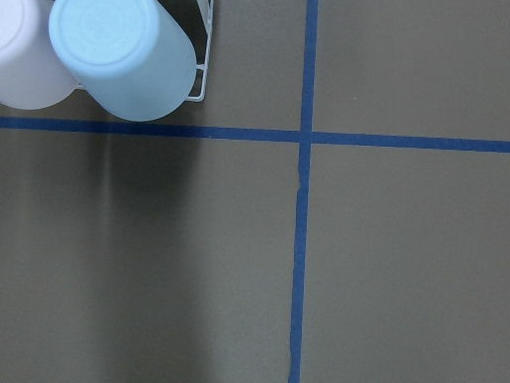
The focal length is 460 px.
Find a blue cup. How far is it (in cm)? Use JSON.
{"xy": [125, 40], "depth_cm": 23.1}
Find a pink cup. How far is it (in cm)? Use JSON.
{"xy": [0, 30], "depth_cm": 23.3}
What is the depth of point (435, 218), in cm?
39.6
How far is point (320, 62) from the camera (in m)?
0.40
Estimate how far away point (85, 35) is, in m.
0.23
